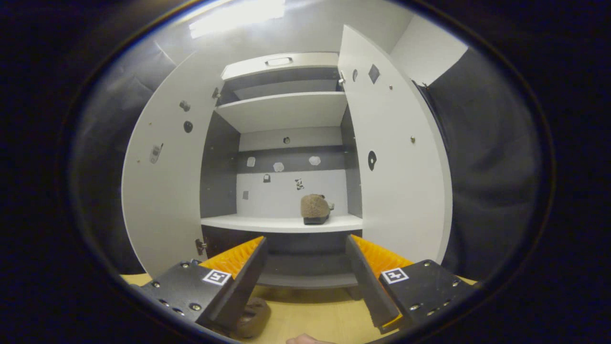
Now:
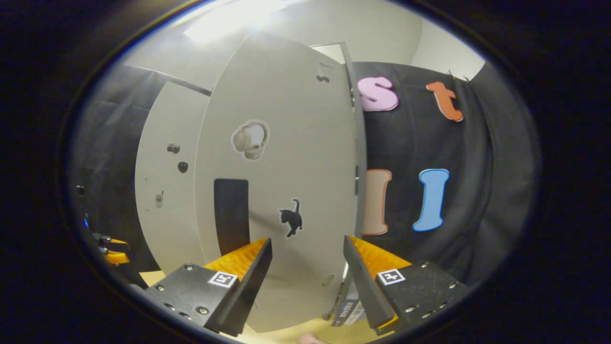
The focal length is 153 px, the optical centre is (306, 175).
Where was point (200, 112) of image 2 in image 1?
[212, 84]
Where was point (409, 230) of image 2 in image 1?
hidden
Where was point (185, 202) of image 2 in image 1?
[181, 166]
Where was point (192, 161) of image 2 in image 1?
[201, 125]
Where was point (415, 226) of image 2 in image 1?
hidden
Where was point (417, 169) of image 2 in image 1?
hidden
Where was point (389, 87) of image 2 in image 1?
hidden
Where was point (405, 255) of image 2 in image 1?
hidden
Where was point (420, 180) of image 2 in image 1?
hidden
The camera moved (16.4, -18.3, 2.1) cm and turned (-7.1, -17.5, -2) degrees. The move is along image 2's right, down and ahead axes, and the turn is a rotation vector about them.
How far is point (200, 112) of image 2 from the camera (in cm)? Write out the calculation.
Same point in image 1: (212, 84)
Lens distortion: too large to triangulate
Depth by eye: about 39.7 cm
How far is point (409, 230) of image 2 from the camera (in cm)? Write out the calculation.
Same point in image 1: hidden, so can't triangulate
Depth by eye: about 51.4 cm
